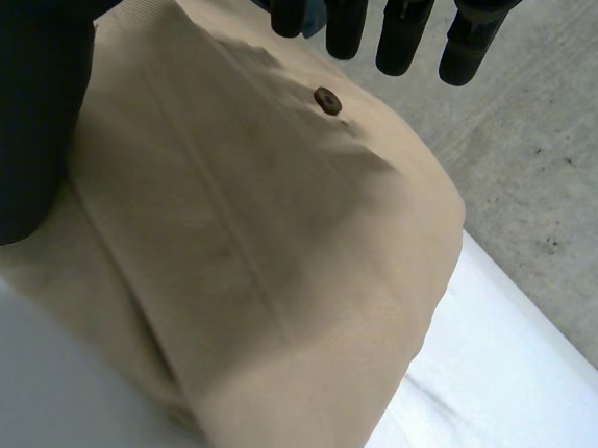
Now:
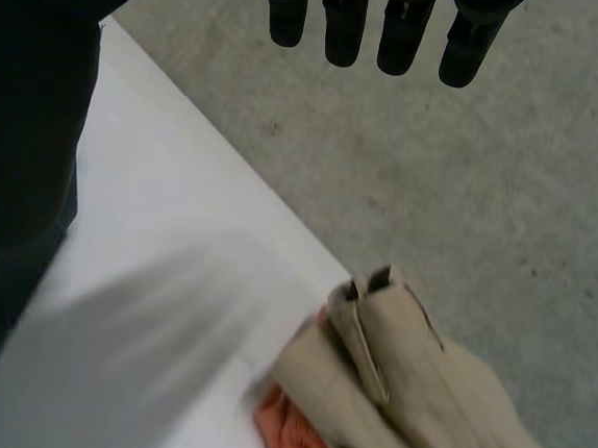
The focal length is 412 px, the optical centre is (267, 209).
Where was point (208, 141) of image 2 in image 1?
[481, 256]
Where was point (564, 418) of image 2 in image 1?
out of view
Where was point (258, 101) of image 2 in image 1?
[532, 213]
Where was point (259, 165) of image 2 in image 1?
[529, 285]
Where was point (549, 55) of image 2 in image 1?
out of view
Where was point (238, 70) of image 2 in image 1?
[506, 177]
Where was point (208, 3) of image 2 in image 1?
[473, 108]
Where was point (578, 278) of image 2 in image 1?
out of view
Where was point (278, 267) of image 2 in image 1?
out of view
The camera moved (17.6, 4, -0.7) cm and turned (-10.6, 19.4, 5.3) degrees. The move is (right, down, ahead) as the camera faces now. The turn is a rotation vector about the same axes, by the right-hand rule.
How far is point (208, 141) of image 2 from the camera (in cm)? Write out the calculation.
In image 1: (481, 256)
Lens distortion: small
Corrected for the turn = (481, 256) rotated by (10.6, -19.4, -5.3) degrees = (325, 166)
Shift in x = 325 - 208 = 117 px
Pixels from centre = 325 - 267 = 58 px
Depth = (focal length · move right - pixels from centre · move ahead) / shift = (412 · 17.6 - 58 · (-0.7)) / 117 = (7251.2 - (-40.6)) / 117 = 7291.8 / 117 = 62.3 cm
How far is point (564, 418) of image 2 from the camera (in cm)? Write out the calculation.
In image 1: out of view, so can't triangulate
Depth by eye ≈ 61.7 cm
